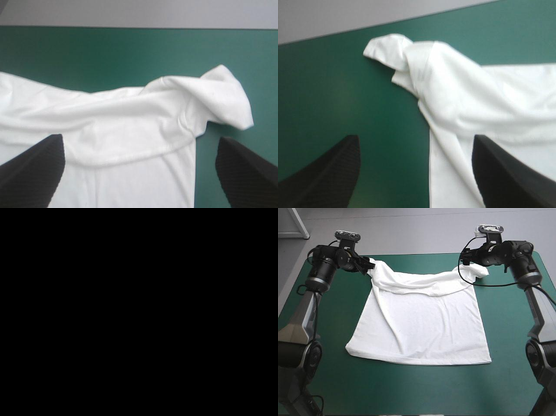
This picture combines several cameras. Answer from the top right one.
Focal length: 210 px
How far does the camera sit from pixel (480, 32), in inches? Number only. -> 14.6
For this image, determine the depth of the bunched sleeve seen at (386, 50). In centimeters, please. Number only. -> 36.7
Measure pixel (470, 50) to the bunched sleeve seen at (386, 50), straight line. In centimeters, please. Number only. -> 14.1
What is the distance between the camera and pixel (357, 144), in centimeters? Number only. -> 11.5
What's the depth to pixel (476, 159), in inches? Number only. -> 4.4
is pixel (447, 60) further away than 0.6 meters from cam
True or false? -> false
